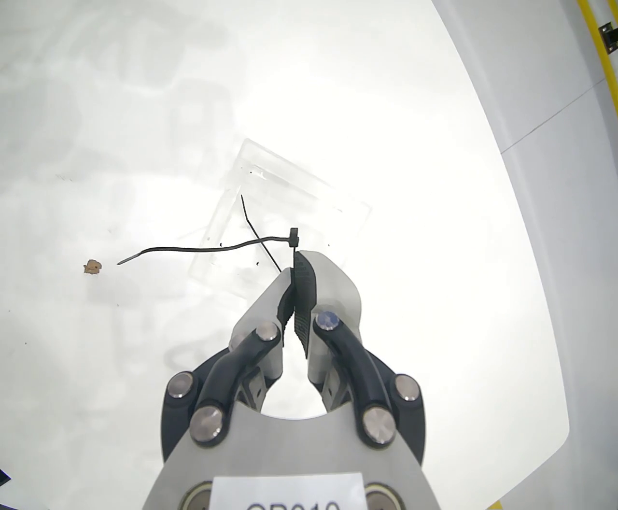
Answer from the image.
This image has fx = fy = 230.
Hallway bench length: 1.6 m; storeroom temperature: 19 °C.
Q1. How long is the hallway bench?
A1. 1.6 m

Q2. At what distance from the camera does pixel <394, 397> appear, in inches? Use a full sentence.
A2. The range from the camera to pixel <394, 397> is 2.6 inches.

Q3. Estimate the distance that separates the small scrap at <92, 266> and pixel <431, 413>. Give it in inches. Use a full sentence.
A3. The real-world distance between the small scrap at <92, 266> and pixel <431, 413> is approximately 13.9 inches.

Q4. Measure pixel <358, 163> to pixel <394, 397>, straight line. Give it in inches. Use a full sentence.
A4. Measured point to point, pixel <358, 163> and pixel <394, 397> are 6.9 inches apart.

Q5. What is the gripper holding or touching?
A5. A black cable tie

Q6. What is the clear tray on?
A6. The white table

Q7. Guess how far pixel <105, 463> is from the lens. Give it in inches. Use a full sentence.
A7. Measured from the camera, pixel <105, 463> is 8.1 inches away.

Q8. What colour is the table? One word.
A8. White

